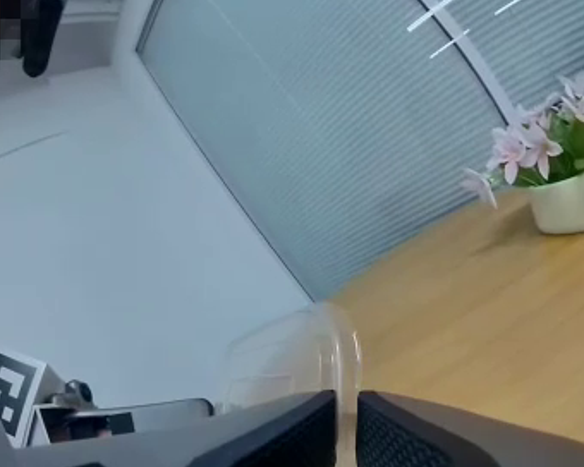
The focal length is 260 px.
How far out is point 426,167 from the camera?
70.3cm

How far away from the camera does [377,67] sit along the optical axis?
67.7 cm

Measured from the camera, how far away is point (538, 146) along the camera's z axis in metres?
0.21

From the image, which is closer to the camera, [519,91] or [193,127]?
[519,91]

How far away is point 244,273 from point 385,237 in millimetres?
650

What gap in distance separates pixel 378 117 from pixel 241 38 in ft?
2.04

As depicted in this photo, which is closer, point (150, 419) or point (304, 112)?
point (150, 419)

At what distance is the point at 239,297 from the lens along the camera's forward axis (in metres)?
1.15

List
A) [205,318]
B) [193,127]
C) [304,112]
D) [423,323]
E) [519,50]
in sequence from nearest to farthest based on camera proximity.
[423,323]
[519,50]
[304,112]
[205,318]
[193,127]

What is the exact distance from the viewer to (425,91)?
0.62m

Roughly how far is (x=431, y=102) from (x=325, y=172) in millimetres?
423

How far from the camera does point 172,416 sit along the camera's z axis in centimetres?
16.4

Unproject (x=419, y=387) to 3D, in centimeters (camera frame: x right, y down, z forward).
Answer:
(12.8, 16.1, 22.1)

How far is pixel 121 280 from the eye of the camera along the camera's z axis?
1.02 metres

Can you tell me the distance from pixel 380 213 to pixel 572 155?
25.95 inches

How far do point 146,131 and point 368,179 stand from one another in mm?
1182

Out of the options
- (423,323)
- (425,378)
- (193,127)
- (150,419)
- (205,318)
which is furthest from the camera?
(193,127)

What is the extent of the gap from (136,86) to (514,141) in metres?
1.75

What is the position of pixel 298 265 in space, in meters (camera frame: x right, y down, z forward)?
(0.025, 0.145, 1.195)

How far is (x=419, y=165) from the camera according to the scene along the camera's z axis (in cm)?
71.3

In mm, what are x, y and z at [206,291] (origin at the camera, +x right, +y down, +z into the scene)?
(-374, 243, 1125)

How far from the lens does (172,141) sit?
131.5 cm

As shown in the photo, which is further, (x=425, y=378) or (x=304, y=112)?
(x=304, y=112)
